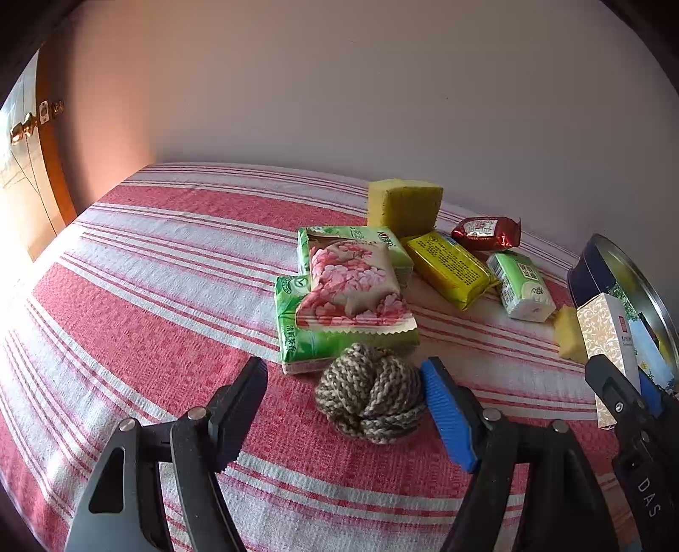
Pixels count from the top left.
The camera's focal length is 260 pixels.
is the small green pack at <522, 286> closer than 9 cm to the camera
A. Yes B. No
B. No

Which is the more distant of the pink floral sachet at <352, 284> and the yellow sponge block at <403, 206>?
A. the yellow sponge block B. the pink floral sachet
A. the yellow sponge block

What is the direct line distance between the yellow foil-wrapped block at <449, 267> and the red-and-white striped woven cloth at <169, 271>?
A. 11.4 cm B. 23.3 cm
B. 23.3 cm

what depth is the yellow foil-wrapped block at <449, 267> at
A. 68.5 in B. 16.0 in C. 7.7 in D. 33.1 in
C. 7.7 in

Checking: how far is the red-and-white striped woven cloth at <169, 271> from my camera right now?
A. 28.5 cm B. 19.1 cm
B. 19.1 cm

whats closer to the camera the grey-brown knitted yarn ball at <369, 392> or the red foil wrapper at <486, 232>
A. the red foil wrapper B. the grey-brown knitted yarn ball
B. the grey-brown knitted yarn ball

